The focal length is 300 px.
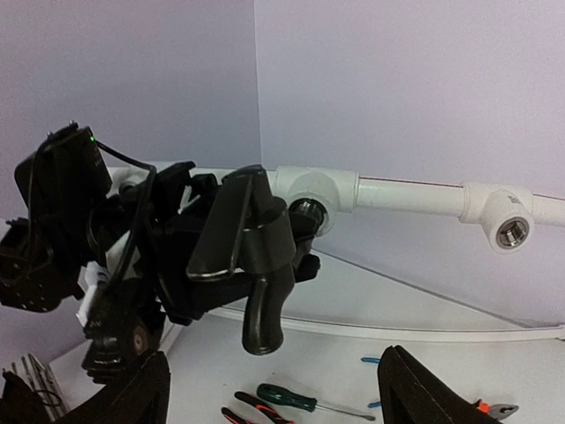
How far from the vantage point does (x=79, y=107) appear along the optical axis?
17.15 inches

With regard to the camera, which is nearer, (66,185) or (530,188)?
(66,185)

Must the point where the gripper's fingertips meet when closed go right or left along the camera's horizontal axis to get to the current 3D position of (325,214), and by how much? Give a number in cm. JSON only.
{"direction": "right", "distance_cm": 3.4}

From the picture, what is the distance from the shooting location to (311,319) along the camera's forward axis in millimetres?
604

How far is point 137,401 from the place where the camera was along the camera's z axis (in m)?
0.073

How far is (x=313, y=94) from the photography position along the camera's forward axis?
0.680 metres

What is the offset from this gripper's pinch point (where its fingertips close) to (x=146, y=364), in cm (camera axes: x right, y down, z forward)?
(-4.1, -0.3, -1.0)

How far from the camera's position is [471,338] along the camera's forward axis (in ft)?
1.635

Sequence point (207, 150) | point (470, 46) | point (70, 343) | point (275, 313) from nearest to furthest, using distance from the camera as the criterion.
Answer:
1. point (275, 313)
2. point (470, 46)
3. point (70, 343)
4. point (207, 150)

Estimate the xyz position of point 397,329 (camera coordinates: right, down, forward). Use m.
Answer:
(0.246, 0.238, 0.551)

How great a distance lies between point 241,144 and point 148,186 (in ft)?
2.119

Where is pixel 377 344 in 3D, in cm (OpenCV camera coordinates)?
(19.7, 25.6, 53.2)

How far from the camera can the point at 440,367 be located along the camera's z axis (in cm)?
45.9

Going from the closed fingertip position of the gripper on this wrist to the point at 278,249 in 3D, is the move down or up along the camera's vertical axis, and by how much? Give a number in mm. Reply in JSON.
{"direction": "up", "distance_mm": 37}

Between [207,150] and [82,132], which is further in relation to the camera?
[207,150]

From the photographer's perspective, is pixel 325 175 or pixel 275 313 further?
pixel 325 175

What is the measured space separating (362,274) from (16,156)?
2.552 feet

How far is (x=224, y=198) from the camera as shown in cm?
11.7

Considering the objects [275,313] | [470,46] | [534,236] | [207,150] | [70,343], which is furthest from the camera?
[207,150]

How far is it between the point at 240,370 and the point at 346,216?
0.449 m

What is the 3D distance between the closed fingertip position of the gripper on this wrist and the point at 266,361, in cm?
47.4

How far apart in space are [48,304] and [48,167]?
11.6 cm

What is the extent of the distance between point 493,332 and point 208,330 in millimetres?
594

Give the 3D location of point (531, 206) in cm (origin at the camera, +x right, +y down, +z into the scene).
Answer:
(20.1, -0.5, 18.1)

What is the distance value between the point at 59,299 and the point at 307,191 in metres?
0.219

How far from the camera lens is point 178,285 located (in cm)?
17.3

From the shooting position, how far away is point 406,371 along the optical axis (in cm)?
7.8
